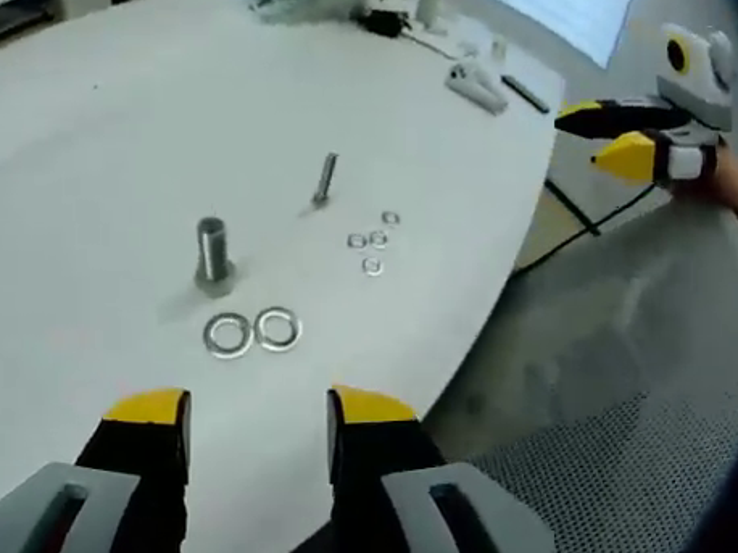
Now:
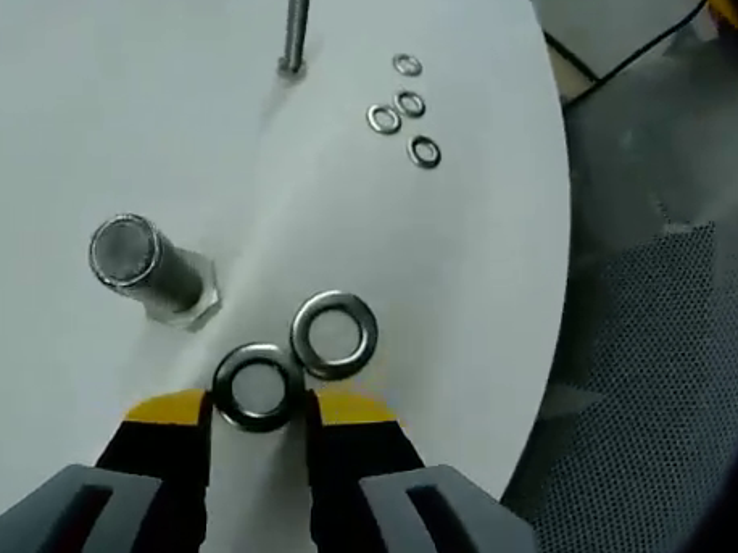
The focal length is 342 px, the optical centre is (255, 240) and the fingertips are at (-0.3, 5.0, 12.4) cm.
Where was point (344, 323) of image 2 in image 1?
[286, 325]
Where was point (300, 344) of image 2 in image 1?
[260, 324]
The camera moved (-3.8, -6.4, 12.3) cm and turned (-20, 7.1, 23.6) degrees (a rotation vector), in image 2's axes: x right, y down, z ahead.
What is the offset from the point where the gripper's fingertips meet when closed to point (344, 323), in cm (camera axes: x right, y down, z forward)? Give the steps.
Same point in image 1: (286, 325)
Lens distortion: small
Corrected for the turn = (286, 325) rotated by (20, -7.1, -23.6) degrees = (251, 196)
Shift in y = 196 - 323 = -127 px
Pixels from centre = 196 - 240 = -44 px
Depth = (focal length * move down - pixels from centre * move ahead) / shift = (342 * (-6.4) - (-44) * 12.3) / (-127) = (-2188.8 - (-541.2)) / (-127) = -1647.6 / (-127) = 13.0 cm
Right of the camera ≈ 3.5 cm
Down from the camera ≈ 3.3 cm
From the fingertips = (right, down, depth) - fingertips = (3.5, 3.3, 13.0) - (-0.3, 5.0, 12.4) = (3.8, -1.7, 0.6) cm
Between the fingers? maybe
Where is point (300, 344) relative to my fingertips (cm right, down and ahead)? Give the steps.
Same point in image 1: (260, 324)
Lens distortion: small
Corrected for the turn = (260, 324) rotated by (20, -7.1, -23.6) degrees = (227, 206)
Shift in y = 206 - 344 = -138 px
Pixels from centre = 206 - 240 = -34 px
Depth = (focal length * move down - pixels from centre * move ahead) / shift = (342 * (-6.4) - (-34) * 12.3) / (-138) = (-2188.8 - (-418.2)) / (-138) = -1770.6 / (-138) = 12.8 cm
Right of the camera ≈ 1.8 cm
Down from the camera ≈ 4.0 cm
From the fingertips = (right, down, depth) - fingertips = (1.8, 4.0, 12.8) - (-0.3, 5.0, 12.4) = (2.1, -1.0, 0.4) cm
Between the fingers? maybe
